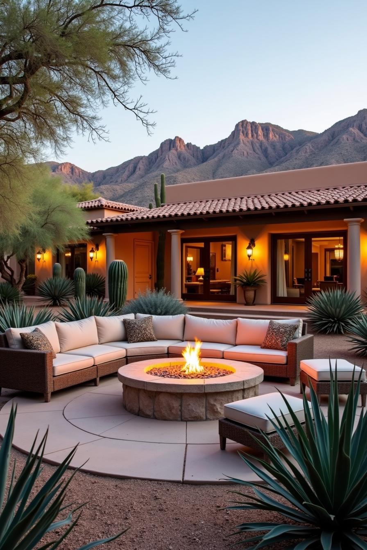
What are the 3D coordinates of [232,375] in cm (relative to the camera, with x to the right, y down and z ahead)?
(64, 130, 588)

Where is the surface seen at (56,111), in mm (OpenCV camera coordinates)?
(-2540, -3270, 9133)

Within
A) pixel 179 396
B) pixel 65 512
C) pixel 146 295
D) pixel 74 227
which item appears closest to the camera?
pixel 65 512

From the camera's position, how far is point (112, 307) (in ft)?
36.5

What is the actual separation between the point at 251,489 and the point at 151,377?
7.27ft

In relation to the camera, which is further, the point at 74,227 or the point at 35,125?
the point at 74,227

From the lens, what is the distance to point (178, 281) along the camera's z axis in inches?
672

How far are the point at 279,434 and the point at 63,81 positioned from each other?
315 inches

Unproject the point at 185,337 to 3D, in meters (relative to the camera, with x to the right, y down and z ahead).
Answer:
(0.04, 1.18, 8.59)

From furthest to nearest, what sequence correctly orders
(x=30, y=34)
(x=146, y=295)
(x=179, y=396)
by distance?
(x=146, y=295) → (x=30, y=34) → (x=179, y=396)

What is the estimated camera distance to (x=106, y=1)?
8773 mm

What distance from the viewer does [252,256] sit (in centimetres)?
1692

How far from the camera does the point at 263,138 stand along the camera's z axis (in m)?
79.1

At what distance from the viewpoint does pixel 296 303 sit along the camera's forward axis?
16.3 m

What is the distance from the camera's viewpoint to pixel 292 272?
1661cm

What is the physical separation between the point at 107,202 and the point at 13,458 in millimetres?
18666

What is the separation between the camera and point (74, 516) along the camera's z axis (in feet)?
10.8

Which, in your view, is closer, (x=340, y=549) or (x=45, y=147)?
(x=340, y=549)

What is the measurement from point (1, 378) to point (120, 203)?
57.9ft

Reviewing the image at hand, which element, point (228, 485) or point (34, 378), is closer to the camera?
point (228, 485)

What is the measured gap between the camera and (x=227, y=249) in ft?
59.2

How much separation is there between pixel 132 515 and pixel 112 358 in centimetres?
427

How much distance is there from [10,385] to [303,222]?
11.9 meters
